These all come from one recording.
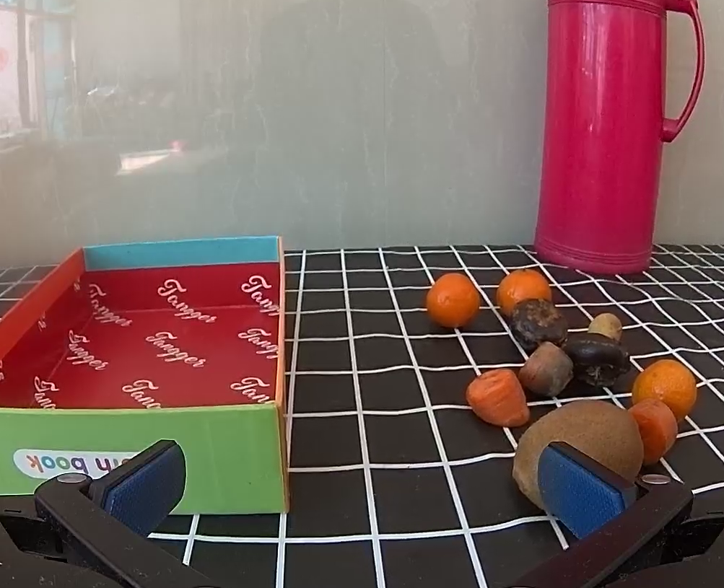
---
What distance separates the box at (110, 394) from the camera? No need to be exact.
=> About 30 centimeters.
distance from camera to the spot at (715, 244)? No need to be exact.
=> Close to 64 centimeters.
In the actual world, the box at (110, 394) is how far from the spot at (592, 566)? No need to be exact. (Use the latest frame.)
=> Best guess: 30 centimeters.
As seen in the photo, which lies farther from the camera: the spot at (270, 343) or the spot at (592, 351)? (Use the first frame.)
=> It would be the spot at (270, 343).
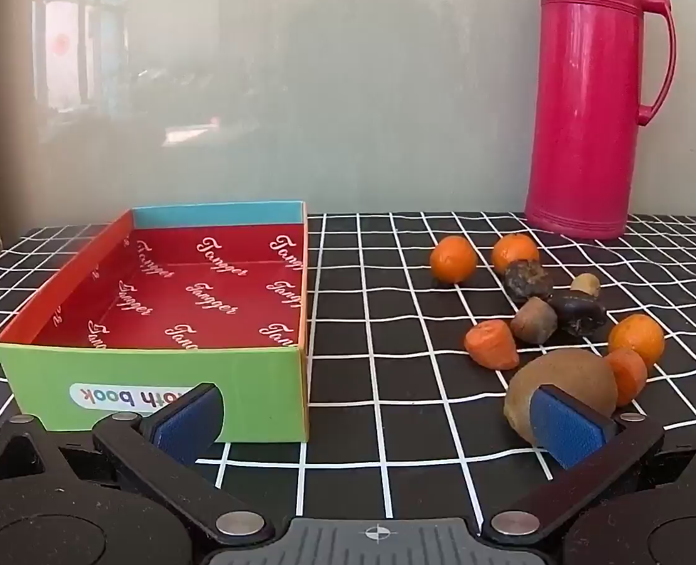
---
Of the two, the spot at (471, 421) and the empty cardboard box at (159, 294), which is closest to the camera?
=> Looks like the spot at (471, 421).
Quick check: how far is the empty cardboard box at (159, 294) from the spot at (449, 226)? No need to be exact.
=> approx 32 centimeters
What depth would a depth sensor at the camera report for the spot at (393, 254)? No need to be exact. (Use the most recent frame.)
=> Looks like 45 centimeters.
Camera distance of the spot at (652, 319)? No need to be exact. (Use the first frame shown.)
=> Approximately 40 centimeters.
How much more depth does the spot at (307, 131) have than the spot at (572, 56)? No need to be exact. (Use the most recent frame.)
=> It's 13 centimeters deeper.
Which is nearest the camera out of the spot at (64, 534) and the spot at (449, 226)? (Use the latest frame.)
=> The spot at (64, 534), by the look of it.
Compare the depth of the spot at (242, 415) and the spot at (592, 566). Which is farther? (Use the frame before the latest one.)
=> I think the spot at (242, 415).
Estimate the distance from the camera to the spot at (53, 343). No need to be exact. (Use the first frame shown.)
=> That's 33 centimeters.
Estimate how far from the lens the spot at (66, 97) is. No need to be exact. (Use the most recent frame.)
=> About 53 centimeters from the camera.
